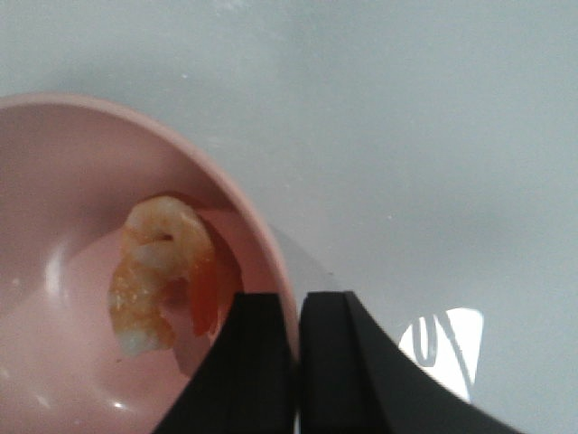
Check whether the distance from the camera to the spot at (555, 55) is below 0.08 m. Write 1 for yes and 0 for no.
0
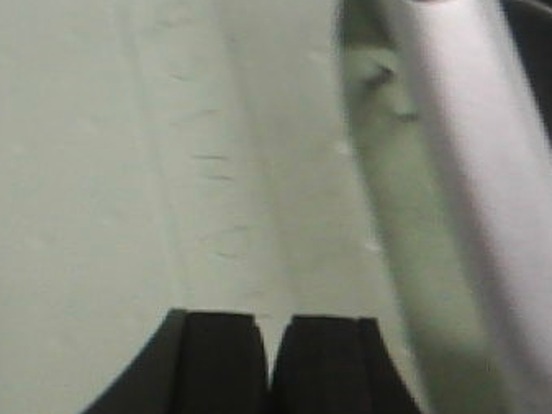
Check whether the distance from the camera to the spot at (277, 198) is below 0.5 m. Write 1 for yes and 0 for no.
1
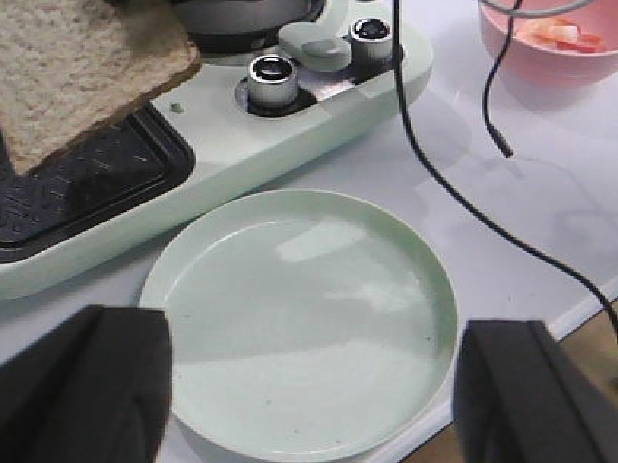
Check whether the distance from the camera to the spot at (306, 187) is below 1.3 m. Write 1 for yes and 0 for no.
1
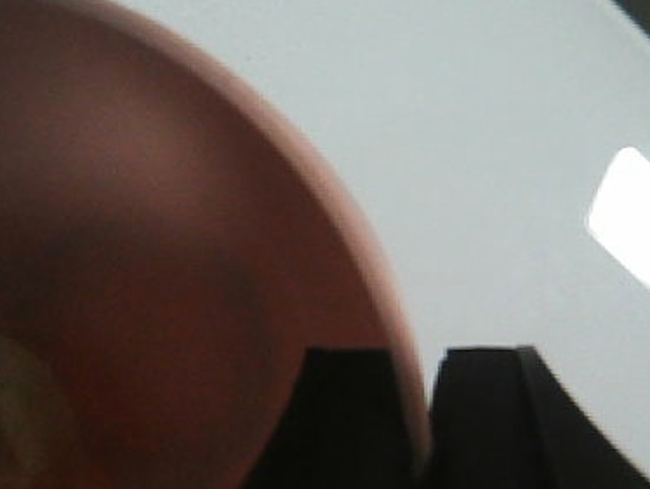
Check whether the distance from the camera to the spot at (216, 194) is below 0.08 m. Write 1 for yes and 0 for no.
0
